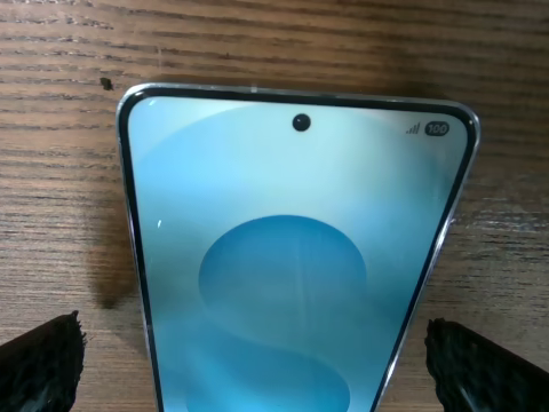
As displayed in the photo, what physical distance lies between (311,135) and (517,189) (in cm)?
5.5

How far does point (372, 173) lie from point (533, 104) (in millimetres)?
38

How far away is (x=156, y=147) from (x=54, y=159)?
27 millimetres

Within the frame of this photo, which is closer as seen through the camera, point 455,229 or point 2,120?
point 2,120

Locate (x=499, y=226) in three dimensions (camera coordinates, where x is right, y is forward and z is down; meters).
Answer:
(0.058, 0.096, 0.005)

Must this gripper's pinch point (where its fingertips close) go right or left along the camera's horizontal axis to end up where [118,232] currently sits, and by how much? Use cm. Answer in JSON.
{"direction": "left", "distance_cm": 3.5}

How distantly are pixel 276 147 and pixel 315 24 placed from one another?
0.079 ft

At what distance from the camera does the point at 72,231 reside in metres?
0.090

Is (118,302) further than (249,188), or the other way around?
(118,302)

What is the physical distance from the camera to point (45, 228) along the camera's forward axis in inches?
3.52

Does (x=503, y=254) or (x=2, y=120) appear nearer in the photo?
(x=2, y=120)

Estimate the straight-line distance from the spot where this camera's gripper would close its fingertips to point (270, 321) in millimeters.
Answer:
5

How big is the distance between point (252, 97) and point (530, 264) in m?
0.090

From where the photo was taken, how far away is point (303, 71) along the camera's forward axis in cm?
7.5

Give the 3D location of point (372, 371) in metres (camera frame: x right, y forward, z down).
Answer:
(0.029, 0.111, 0.050)

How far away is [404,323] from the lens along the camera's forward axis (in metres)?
0.103

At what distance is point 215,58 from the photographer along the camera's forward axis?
7.2cm

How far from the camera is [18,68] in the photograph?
0.233 feet

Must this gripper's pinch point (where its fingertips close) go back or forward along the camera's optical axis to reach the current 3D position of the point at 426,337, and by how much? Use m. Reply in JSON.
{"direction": "forward", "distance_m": 0.021}

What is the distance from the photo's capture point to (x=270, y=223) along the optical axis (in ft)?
0.273

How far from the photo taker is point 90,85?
0.074 meters

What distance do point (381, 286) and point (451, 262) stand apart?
0.023 meters

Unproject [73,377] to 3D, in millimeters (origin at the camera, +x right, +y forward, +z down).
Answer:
(-50, 91, 43)

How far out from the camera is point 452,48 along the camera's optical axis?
2.91 inches

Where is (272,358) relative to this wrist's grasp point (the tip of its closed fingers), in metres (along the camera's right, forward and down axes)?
(0.003, 0.010, 0.010)
